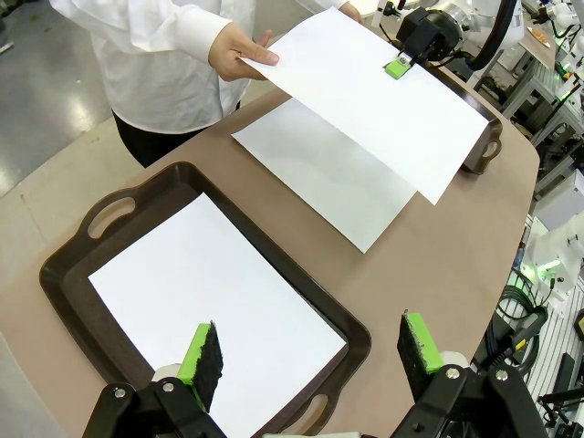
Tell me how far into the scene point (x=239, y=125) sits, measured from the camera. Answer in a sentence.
Point (x=239, y=125) sits about 0.565 m away.
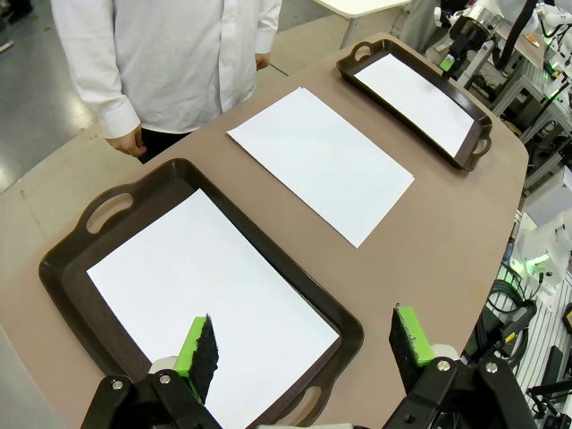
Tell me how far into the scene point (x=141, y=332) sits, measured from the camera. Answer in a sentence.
Point (x=141, y=332) sits about 0.371 m away.
